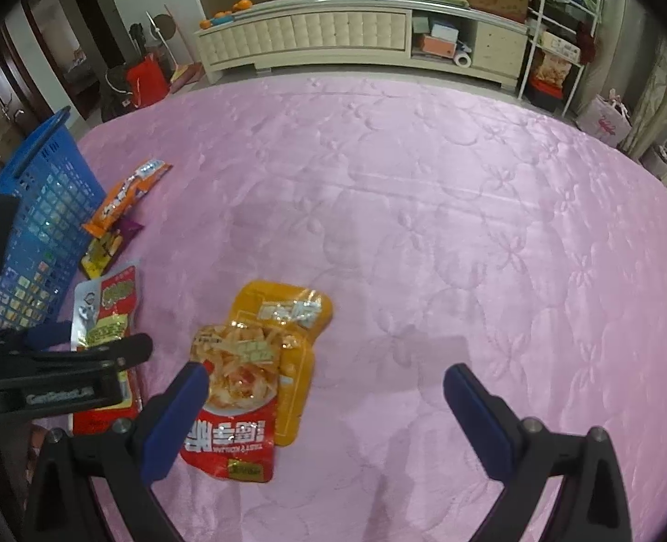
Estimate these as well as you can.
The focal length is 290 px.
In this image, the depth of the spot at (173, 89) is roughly 137.6 centimetres.
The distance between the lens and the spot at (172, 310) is 17.6 centimetres.
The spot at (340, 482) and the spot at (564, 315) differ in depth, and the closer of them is the spot at (340, 482).
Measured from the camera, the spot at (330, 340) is 15.9 centimetres away.
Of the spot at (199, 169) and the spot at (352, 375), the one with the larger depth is the spot at (199, 169).
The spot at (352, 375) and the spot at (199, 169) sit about 23.0 centimetres from each other.
